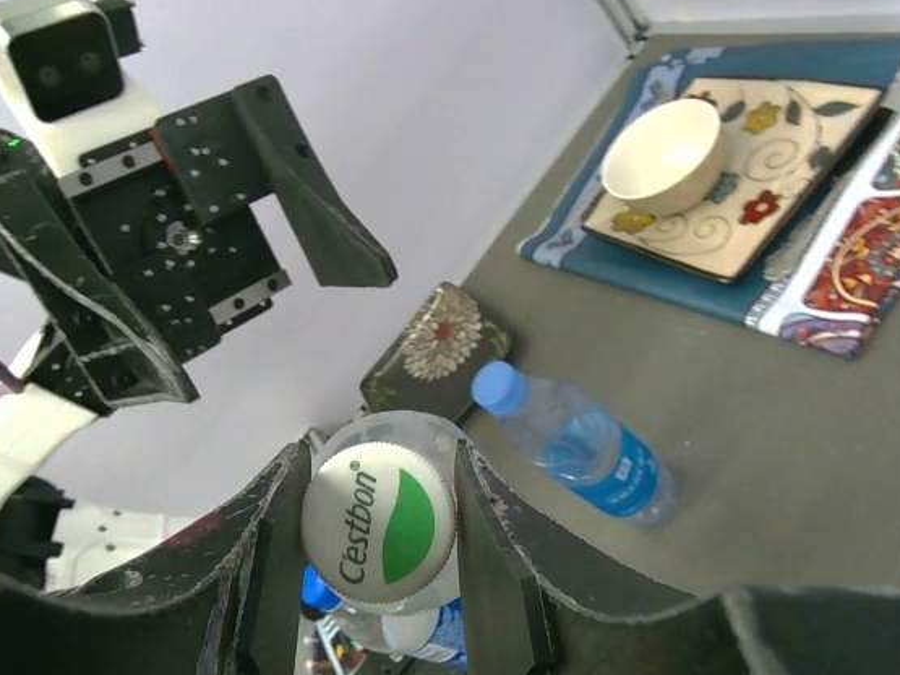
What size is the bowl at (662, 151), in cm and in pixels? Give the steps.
True span ≈ 11.7 cm
Edges: (630, 207), (708, 104)
Span in the image = √((708 − 630)² + (207 − 104)²) = 129 px
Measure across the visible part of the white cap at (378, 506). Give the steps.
True span ≈ 3.1 cm
Edges: (378, 443), (378, 602)
Span in the image = 602 − 443 = 159 px
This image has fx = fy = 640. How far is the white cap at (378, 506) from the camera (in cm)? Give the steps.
Distance = focal length × true span / span in the image = 640 × 3.1 / 159 = 12.5 cm
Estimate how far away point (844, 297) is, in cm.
49.1
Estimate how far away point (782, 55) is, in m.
0.645
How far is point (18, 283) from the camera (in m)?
0.703
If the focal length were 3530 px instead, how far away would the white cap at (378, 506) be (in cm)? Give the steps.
Distance = focal length × true span / span in the image = 3530 × 3.1 / 159 = 68.8 cm
